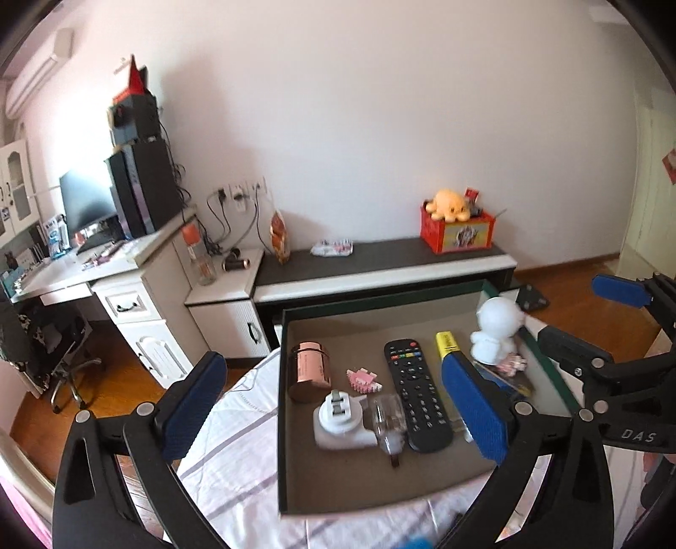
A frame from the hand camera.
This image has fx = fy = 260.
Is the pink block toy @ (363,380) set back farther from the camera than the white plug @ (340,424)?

yes

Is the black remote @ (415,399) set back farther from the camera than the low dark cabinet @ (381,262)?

no

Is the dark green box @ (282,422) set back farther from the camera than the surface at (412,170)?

no

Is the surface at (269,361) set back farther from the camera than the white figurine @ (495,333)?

yes

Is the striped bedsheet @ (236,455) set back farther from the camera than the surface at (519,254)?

no

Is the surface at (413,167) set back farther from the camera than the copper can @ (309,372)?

yes

